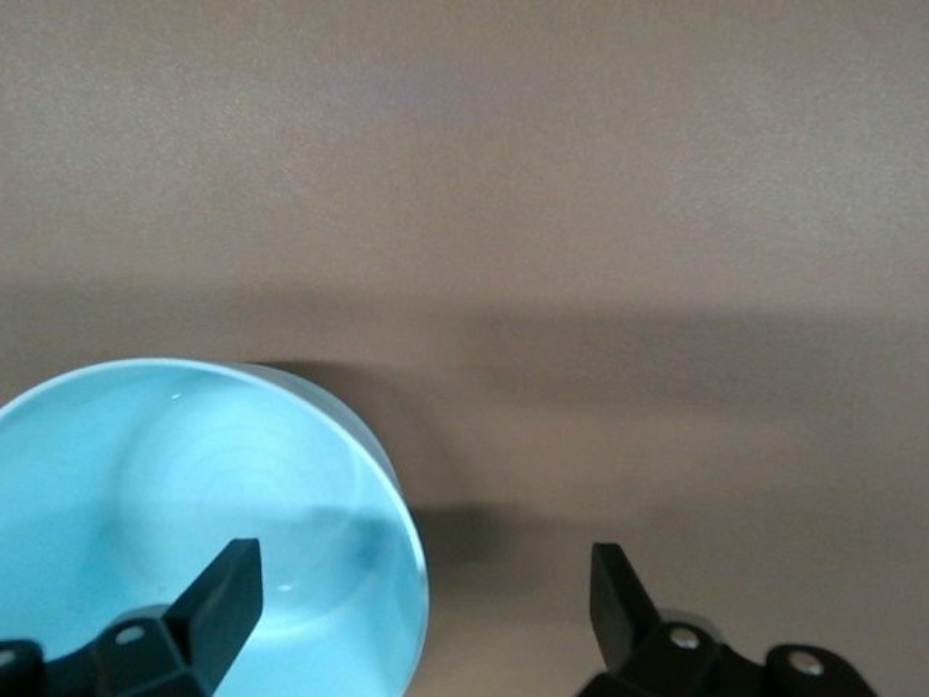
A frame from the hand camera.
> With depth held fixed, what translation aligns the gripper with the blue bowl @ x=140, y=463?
left: 3.5 inches, then up: 0.9 inches
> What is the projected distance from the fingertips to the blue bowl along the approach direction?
0.4 inches
